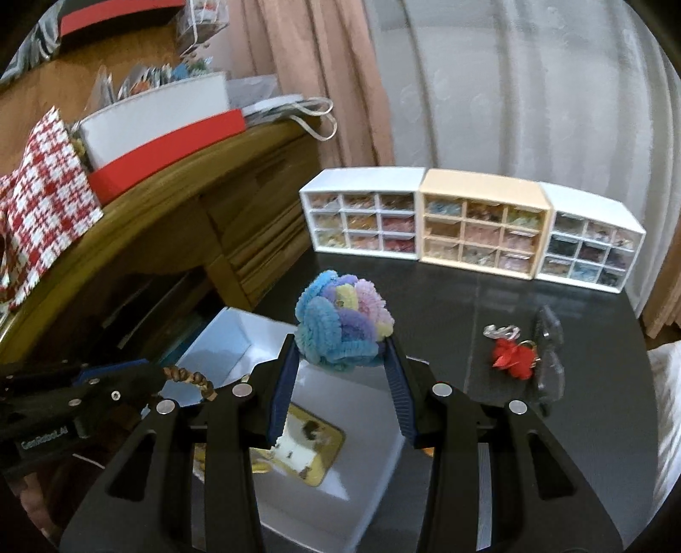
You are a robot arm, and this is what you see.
Q: How far into the scene is the fuzzy flower seen at (342, 326), counting from the camera in inches?
A: 4 inches.
Q: How far away does the open white box seen at (375, 476) sit from the point where this was shot in inches?
A: 7 inches.
Q: What is the true 3D distance from the fuzzy flower seen at (342, 326) to the glossy gold-edged card seen at (309, 447) in inches?
A: 5 inches.
Q: Compute the depth of the surface at (166, 323) in camera coordinates. [inches]
A: 15 inches.
Q: Camera-to-red charm seen at (510, 359) range in inches?
A: 8 inches.
Q: checking depth order, the glossy gold-edged card seen at (309, 447) or the surface at (418, 250) nearer the camera?
A: The glossy gold-edged card seen at (309, 447).
Q: Find which of the surface at (268, 265) and the dark tabletop seen at (446, 306) lies farther from the camera.
A: The surface at (268, 265).
Q: So how far away from us is the surface at (246, 232) in this picture in inches?
A: 19 inches.
